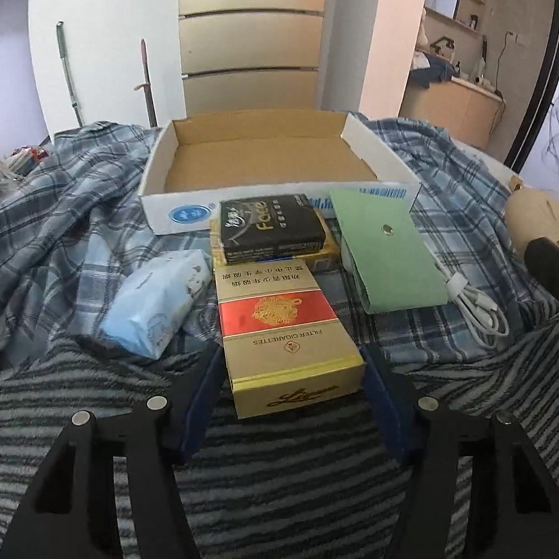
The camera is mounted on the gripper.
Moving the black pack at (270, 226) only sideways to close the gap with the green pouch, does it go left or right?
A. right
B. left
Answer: A. right
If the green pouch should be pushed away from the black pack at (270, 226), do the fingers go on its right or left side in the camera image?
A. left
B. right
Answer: A. left
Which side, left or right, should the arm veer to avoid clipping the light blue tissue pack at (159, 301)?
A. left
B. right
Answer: B. right
